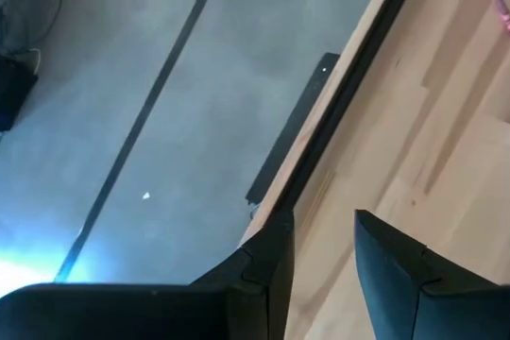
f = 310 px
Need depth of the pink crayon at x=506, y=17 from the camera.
about 355 millimetres
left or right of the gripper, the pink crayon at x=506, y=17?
right
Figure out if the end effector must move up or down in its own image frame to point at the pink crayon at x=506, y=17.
up
